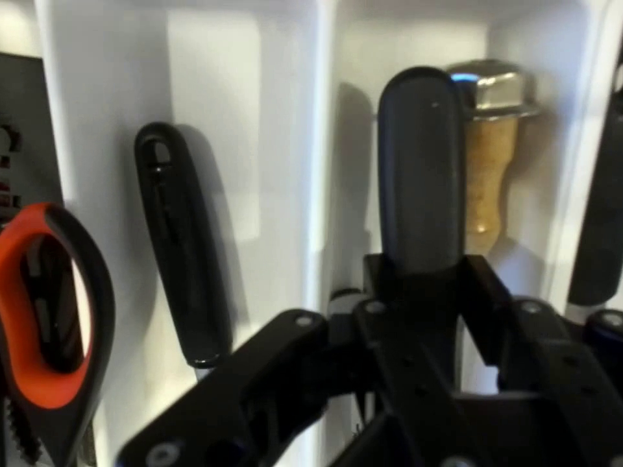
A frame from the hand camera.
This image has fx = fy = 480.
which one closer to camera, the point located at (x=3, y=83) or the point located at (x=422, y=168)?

The point located at (x=422, y=168).

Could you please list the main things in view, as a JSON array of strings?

["black robot gripper", "black-handled utensil in the gripper", "black-handled utensil with a hole in its handle", "wooden-handled utensil with a shiny metal end", "orange and black scissor-like handle", "white compartment tray"]

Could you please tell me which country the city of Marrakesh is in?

Morocco

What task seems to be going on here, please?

A gripper seems to be picking up or putting down a black-handled utensil in a compartment tray.

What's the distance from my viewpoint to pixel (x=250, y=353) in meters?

Close to 0.107 m.

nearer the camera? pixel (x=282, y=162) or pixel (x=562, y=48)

That would be pixel (x=562, y=48).

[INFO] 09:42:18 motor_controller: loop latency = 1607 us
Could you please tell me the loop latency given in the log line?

1607 us

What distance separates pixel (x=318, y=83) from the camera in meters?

Somewhere near 0.166 m.

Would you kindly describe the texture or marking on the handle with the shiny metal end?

Light brown wood-like look

